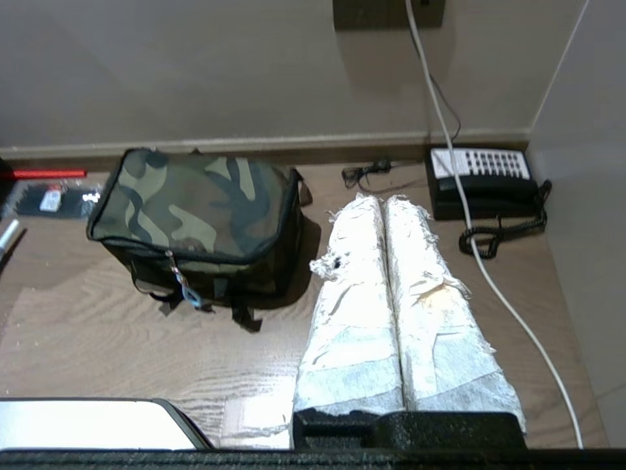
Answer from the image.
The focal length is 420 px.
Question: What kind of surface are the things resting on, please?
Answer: A wood-look floor

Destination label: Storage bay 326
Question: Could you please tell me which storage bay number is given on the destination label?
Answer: The label gives storage bay 326.

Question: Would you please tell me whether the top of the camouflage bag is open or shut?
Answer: The top of the camouflage bag is shut.

Question: How much farther into the scene does the phone at x=480, y=179 lie than the surface at x=229, y=275? Answer in cm.
Answer: 12.6 centimetres

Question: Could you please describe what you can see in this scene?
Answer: A camouflage-patterned bag sits near a wall, with two long, pale, ragged-surfaced pieces lying side by side to its right. A black corded phone is in the corner, and a light-coloured cable hangs down in front of it. Part of some dark equipment shows along the bottom edge of the view.

